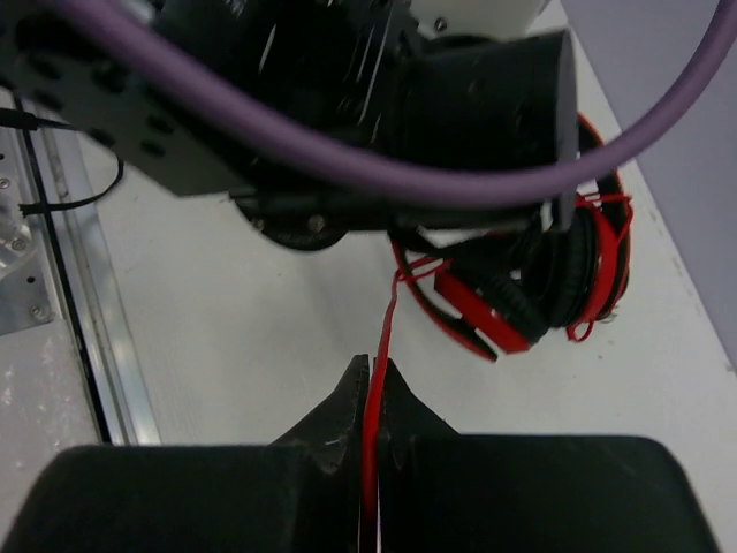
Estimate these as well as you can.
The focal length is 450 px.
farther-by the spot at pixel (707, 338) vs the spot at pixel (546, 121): 0.51 meters
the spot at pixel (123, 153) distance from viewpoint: 0.13 meters
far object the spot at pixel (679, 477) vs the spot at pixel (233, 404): The spot at pixel (233, 404)
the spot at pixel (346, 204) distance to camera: 0.15 meters
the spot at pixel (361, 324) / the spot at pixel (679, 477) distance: 0.45 meters
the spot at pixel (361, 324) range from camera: 0.48 meters
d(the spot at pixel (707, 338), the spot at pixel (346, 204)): 0.67 meters
